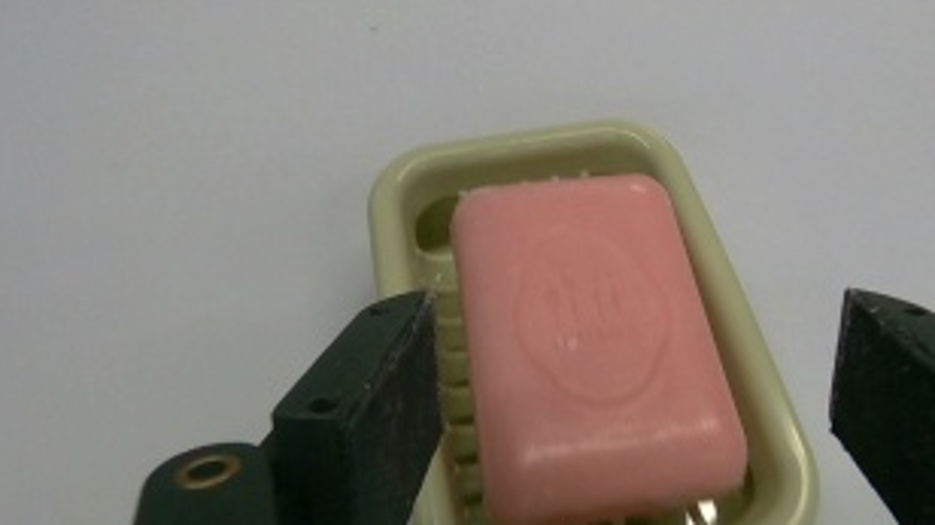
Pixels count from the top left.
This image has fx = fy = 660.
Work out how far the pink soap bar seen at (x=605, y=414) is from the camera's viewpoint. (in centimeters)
Approximately 12.8cm.
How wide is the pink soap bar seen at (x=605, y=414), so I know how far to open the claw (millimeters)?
Approximately 50mm.
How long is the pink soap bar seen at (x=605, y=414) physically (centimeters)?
Approximately 7.6cm.
